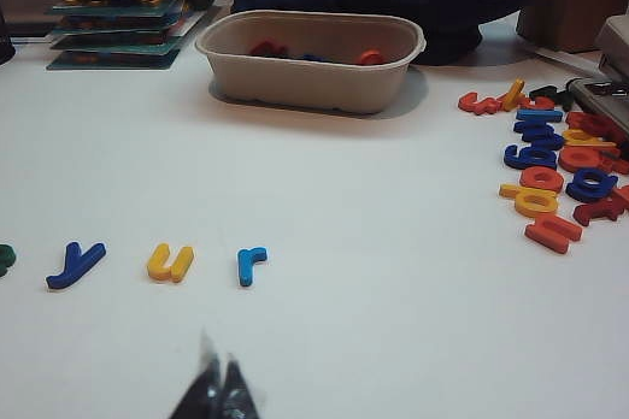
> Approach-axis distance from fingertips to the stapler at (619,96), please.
0.323 m.
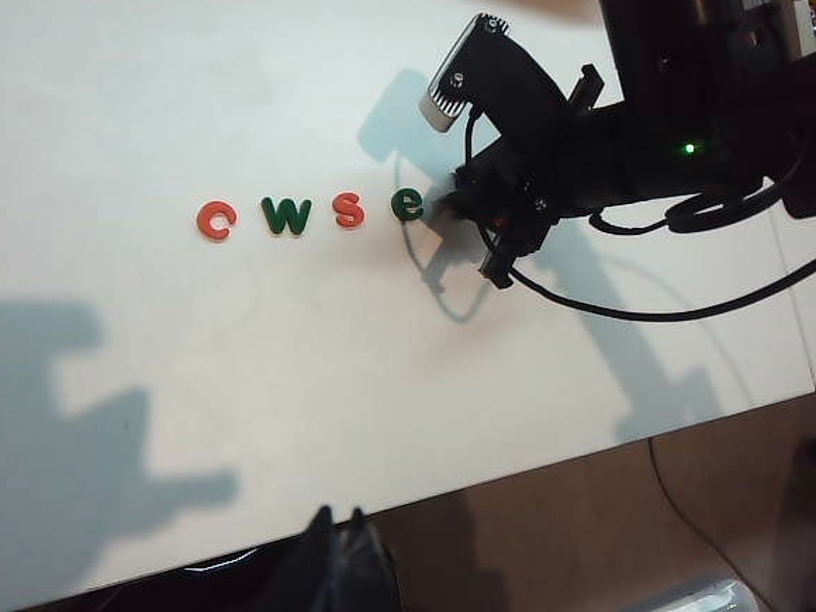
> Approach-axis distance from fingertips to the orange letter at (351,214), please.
0.342 m.
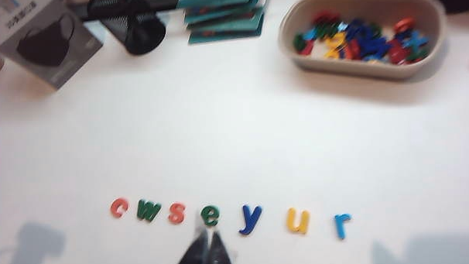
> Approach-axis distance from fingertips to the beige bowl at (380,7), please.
0.391 m.
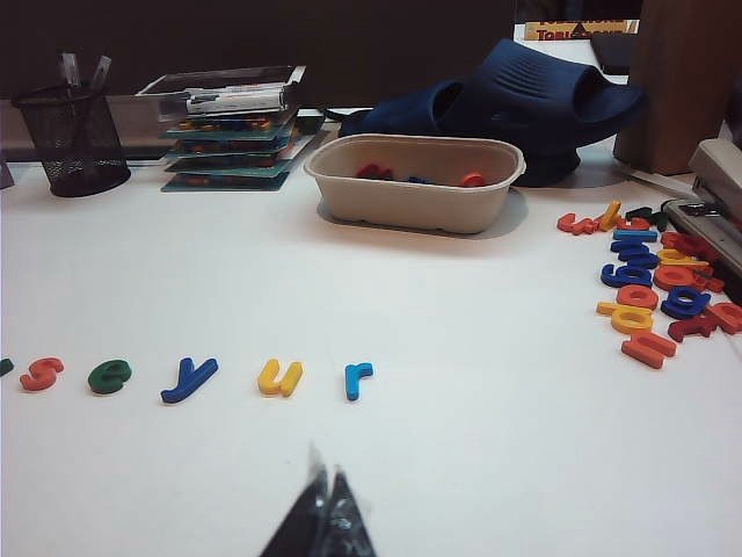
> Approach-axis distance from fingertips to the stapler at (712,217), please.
0.324 m.
